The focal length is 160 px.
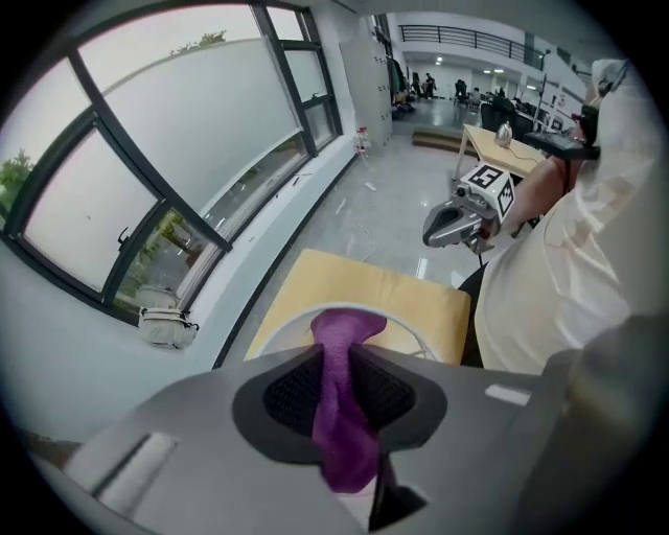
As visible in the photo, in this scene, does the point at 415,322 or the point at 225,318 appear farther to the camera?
the point at 225,318

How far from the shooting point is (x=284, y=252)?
1.613m

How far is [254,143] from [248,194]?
51.9 cm

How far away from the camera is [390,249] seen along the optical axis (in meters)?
1.406

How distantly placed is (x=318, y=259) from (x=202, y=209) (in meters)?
1.185

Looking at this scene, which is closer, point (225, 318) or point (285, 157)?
point (225, 318)

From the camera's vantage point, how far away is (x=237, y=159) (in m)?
1.124

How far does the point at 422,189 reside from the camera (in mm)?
1712

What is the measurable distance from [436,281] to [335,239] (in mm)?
1021

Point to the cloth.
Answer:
(345, 419)

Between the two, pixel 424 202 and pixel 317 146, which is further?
pixel 317 146

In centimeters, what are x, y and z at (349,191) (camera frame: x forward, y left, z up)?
(194.7, -20.3, 99.8)

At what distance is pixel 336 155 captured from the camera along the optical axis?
1890 millimetres

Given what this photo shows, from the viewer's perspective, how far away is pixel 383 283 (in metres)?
0.486

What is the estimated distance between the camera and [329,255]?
0.580 metres

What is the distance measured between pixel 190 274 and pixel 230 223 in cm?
60.9

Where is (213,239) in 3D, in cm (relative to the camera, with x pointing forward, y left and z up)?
(111.6, 100.2, 23.1)

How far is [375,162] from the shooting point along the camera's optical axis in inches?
87.22
